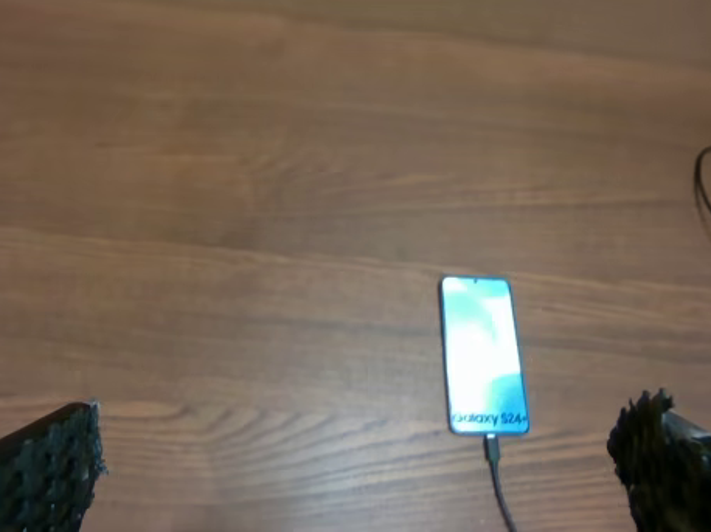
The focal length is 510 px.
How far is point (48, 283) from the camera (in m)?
0.489
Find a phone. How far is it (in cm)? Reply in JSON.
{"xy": [483, 359], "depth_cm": 49.5}
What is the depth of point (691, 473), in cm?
7.3
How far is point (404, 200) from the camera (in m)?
0.577
